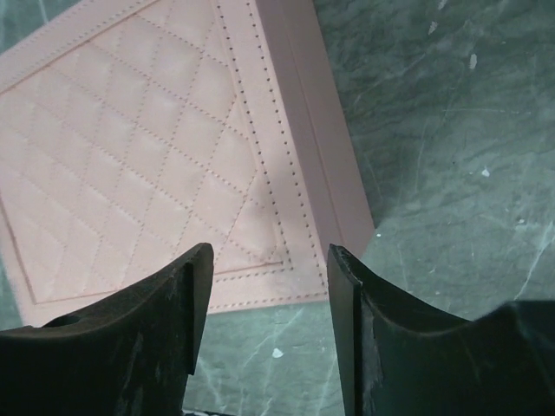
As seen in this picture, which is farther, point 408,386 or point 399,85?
point 399,85

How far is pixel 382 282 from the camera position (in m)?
0.101

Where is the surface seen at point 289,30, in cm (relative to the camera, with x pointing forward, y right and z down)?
(18.4, 0.6, -8.7)

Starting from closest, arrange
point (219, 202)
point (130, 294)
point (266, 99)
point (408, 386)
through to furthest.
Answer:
1. point (408, 386)
2. point (130, 294)
3. point (266, 99)
4. point (219, 202)

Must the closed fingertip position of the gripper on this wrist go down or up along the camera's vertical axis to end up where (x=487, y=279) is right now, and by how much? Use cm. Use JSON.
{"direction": "down", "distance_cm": 2.9}

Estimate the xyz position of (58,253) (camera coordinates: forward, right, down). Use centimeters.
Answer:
(23.8, -13.8, 2.9)

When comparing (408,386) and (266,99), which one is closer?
(408,386)

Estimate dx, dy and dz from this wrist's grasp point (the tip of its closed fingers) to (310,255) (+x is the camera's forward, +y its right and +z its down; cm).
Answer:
(2.0, 1.8, 0.3)

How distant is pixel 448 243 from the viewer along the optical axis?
249mm

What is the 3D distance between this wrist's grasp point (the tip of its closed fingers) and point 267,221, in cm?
2.9

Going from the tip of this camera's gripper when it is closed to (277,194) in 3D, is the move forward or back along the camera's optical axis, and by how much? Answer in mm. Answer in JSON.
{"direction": "forward", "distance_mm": 21}

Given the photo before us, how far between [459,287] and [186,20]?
23.1 cm

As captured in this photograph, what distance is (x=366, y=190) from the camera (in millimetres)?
262

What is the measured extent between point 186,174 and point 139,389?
126 millimetres

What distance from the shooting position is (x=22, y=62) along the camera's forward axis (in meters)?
0.215

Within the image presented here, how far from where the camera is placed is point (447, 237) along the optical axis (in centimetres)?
24.9

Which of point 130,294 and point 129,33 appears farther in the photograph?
point 129,33

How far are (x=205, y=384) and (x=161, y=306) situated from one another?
31.6 centimetres

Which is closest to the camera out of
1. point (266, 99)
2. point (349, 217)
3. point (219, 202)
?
point (266, 99)

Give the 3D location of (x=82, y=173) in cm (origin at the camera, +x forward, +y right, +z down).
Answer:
(21.7, -11.2, -2.0)

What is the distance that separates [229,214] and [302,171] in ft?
0.146

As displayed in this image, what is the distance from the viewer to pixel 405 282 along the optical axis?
0.267 metres

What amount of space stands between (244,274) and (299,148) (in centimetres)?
6.7

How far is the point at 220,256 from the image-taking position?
0.624 ft

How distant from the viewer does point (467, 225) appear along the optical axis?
9.53 inches

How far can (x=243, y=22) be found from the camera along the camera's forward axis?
159 millimetres

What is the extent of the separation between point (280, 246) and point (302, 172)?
0.037 m
